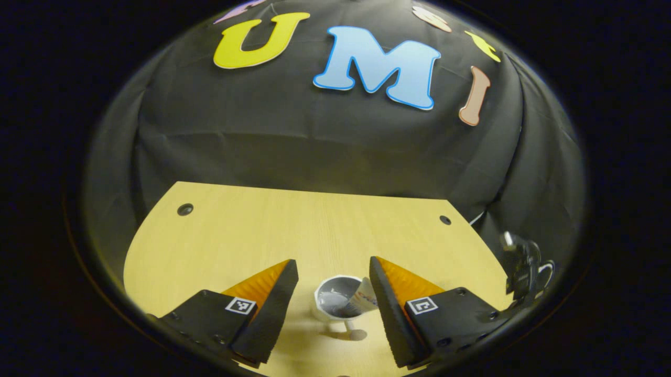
pixel (248, 245) further than 50 cm from cam
[A] No
[B] Yes
=> [A] No
Taking 57 cm as the threshold, is pixel (452, 240) beyond it from the camera?
[A] No
[B] Yes
=> [A] No
What is the distance between the camera and pixel (253, 251)?
[A] 51.1 cm
[B] 26.2 cm
[C] 99.9 cm
=> [B] 26.2 cm
Please determine how far apart pixel (423, 262) and pixel (452, 240) are.
[A] 172.5 cm
[B] 78.8 cm
[C] 16.4 cm
[D] 36.0 cm
=> [C] 16.4 cm
Which is more close to camera, pixel (242, 239) or pixel (354, 244)?
[A] pixel (242, 239)
[B] pixel (354, 244)
=> [A] pixel (242, 239)
Identify the one closer to the camera: pixel (214, 245) or pixel (423, 262).
[A] pixel (214, 245)
[B] pixel (423, 262)
=> [A] pixel (214, 245)
Say how far pixel (354, 244) is from pixel (253, 251).
[A] 20.1 cm
[B] 32.5 cm
[C] 52.4 cm
[D] 12.5 cm
=> [A] 20.1 cm
